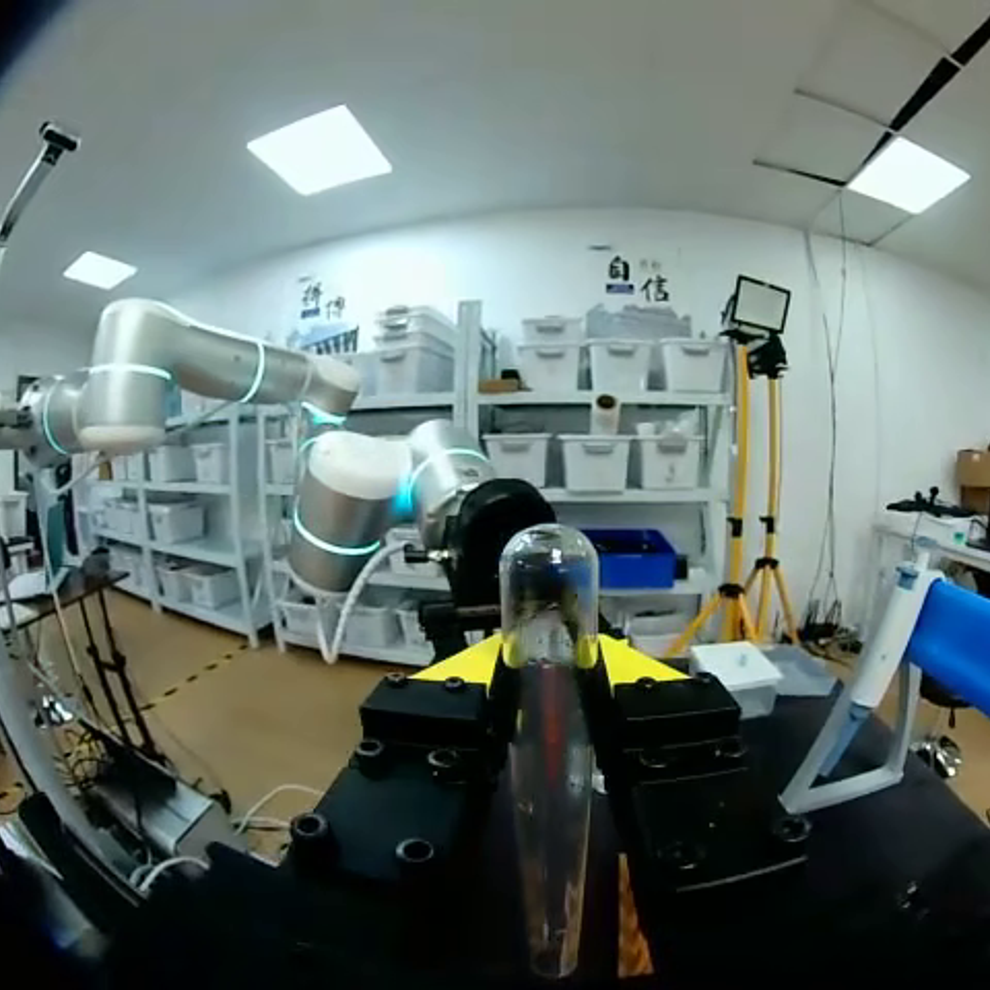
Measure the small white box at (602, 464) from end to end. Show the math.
Real span ≈ 26.0 cm
Opposite edges: (564, 464), (628, 464)
Apparent span = 628 − 564 = 64 px
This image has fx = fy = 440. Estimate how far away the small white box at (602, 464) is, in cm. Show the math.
Distance from the camera = focal length × real span ÷ apparent span = 440 × 26.0 ÷ 64 = 178.8 cm
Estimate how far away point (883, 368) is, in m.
2.18
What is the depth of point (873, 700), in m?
0.25
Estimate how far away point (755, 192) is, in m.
1.90
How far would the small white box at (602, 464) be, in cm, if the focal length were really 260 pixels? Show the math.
Distance from the camera = focal length × real span ÷ apparent span = 260 × 26.0 ÷ 64 = 105.6 cm
